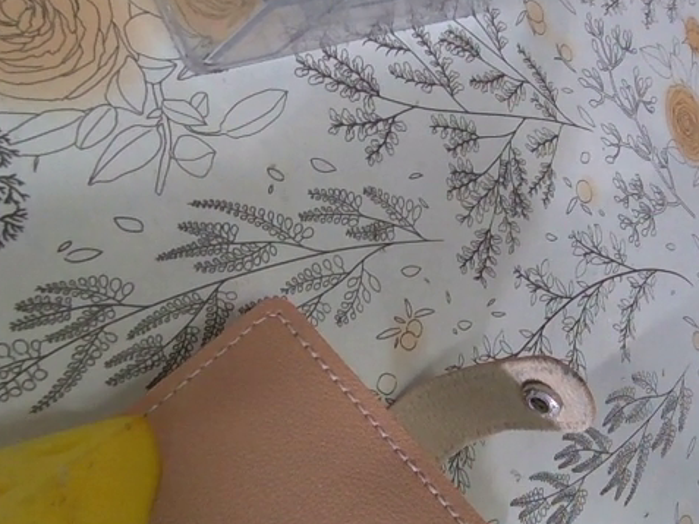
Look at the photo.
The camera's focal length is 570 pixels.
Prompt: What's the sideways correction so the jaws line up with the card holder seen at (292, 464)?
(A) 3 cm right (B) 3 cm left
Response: B

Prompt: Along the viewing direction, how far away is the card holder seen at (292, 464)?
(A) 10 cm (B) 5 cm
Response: A

